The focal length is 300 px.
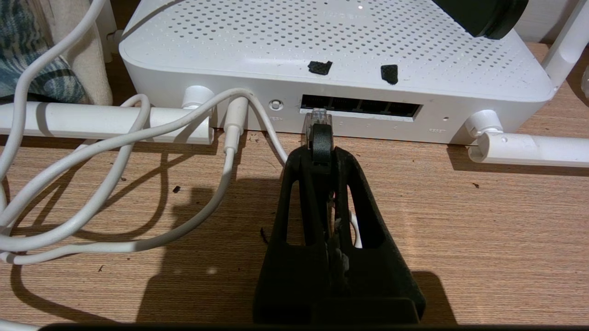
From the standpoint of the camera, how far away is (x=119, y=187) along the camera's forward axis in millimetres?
129

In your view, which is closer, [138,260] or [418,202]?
[138,260]

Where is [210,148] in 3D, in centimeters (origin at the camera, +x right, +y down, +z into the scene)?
(-4.0, -1.1, 14.3)

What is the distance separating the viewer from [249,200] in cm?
13.0

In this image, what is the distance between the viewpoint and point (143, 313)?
103 millimetres

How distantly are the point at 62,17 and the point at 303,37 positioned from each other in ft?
0.315

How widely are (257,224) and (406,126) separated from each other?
0.280 ft

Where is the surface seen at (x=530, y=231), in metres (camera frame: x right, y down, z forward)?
(0.106, 0.027, 0.135)

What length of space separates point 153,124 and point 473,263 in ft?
0.463

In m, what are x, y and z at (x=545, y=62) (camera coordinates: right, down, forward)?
(0.134, -0.059, 0.160)

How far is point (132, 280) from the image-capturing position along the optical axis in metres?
0.109

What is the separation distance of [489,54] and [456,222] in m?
0.084

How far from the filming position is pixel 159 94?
131 mm

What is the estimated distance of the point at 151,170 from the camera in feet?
0.439

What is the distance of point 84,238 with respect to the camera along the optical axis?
0.116m

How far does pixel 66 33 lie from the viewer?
0.115m

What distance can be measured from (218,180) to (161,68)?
0.170 ft

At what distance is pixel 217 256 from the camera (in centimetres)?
11.6

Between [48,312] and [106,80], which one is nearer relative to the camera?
[48,312]

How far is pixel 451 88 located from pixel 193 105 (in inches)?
4.40
